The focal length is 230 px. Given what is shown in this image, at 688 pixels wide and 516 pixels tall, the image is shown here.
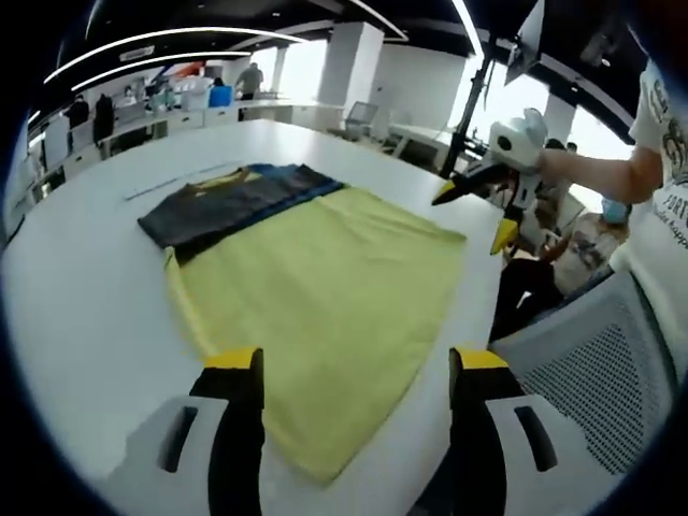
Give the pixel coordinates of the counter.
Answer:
[86, 290]

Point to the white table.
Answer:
(86, 312)

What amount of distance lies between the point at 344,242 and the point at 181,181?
1.180 feet

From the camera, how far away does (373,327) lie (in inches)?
7.64

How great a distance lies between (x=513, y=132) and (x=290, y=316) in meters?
0.336

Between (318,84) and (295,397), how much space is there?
5.030 meters

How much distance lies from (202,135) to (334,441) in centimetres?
94.5

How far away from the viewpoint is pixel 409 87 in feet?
12.429

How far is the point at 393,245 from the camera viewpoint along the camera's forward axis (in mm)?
299

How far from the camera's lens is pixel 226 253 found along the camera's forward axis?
224 millimetres

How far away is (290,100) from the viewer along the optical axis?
10.171ft

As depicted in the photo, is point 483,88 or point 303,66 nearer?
point 483,88

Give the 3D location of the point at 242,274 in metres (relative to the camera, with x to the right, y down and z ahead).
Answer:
(-0.111, 0.021, 0.207)

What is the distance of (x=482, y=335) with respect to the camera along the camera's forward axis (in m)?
0.205

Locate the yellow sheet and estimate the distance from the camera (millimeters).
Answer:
(323, 290), 216 millimeters

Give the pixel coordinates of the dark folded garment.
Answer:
(231,199)

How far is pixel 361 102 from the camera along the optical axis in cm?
302.5

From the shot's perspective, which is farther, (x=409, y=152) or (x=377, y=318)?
(x=409, y=152)

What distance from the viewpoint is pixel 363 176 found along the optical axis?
0.489 m

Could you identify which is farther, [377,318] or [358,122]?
[358,122]

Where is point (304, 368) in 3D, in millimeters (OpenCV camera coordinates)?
(-37, 85, 152)
